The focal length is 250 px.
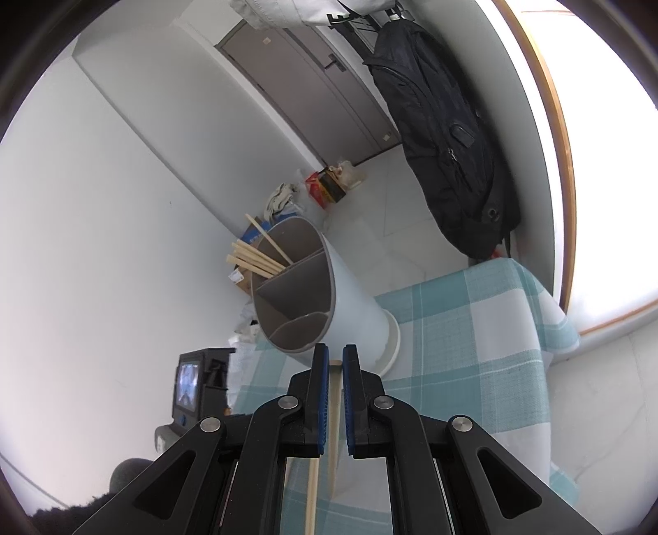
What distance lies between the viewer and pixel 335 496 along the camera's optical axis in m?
0.20

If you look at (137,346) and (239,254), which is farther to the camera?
(137,346)

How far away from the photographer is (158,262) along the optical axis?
3.219 ft

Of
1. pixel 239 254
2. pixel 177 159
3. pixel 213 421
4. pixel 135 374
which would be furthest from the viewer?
pixel 177 159

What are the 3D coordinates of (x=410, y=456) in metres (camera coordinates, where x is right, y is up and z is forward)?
(0.018, -0.043, 0.051)

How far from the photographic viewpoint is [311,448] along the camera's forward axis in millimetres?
62

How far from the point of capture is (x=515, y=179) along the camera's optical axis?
303 millimetres

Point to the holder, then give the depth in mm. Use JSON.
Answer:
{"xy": [350, 301], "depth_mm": 227}

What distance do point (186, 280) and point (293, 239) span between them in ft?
3.52

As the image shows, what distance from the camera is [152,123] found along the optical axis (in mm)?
1012

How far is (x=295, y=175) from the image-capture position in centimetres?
214.4

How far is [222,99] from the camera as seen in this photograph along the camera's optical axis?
1547 mm

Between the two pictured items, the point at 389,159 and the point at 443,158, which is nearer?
the point at 443,158

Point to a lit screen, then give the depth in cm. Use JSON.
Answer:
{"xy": [190, 381], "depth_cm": 19.6}

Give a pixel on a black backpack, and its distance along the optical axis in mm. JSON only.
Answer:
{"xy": [448, 136], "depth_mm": 287}

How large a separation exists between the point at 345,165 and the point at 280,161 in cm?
57.8

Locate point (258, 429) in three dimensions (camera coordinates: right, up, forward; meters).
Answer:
(-0.022, -0.041, 0.061)

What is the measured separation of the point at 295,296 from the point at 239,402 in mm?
257

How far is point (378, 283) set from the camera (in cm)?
105.2

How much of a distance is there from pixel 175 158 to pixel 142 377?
121.1cm
